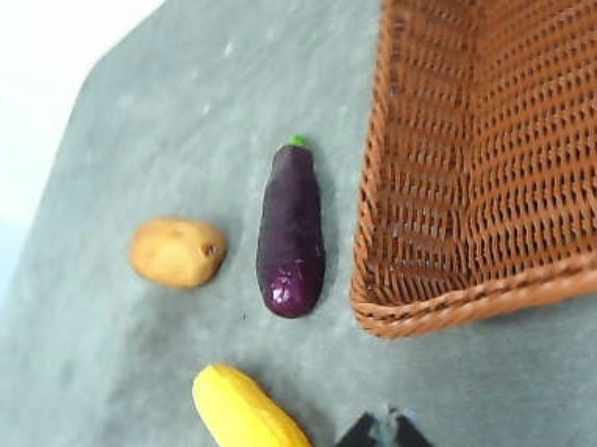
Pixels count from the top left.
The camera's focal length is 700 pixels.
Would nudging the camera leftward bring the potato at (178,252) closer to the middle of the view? yes
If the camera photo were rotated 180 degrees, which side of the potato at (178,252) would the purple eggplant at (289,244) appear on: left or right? left
